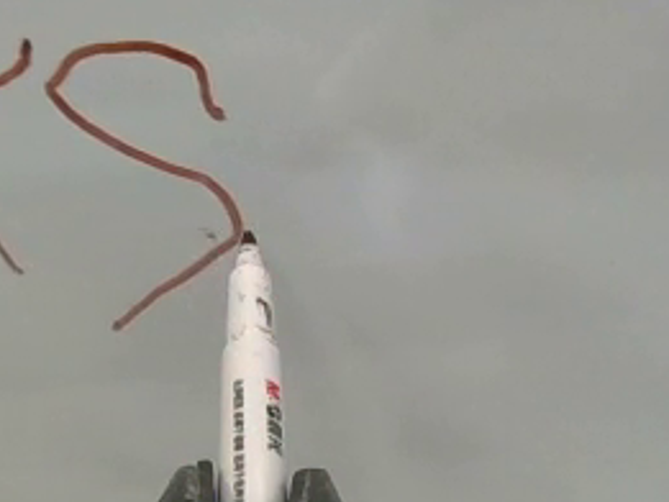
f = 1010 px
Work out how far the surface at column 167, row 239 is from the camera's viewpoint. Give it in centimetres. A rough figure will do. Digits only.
23

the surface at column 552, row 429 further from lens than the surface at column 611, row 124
Yes.

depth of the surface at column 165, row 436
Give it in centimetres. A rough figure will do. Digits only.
27

